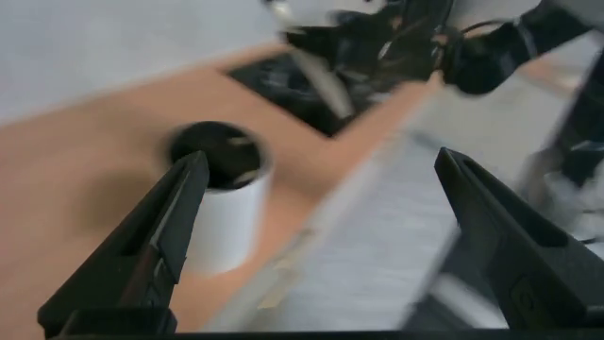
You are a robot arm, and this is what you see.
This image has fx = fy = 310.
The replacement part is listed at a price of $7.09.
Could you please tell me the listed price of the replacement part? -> The replacement part is listed at $7.09.
What's nearer the camera in this picture, the spot at pixel (292, 107) or the spot at pixel (317, 260)? -> the spot at pixel (292, 107)
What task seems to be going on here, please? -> The open gripper seems to be moving over a cluttered work surface, but the exact task isn't clear from this blurry view.
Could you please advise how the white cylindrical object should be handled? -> Please grip it gently around its sides and keep it upright while moving it.
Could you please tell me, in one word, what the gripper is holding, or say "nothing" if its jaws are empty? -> Nothing
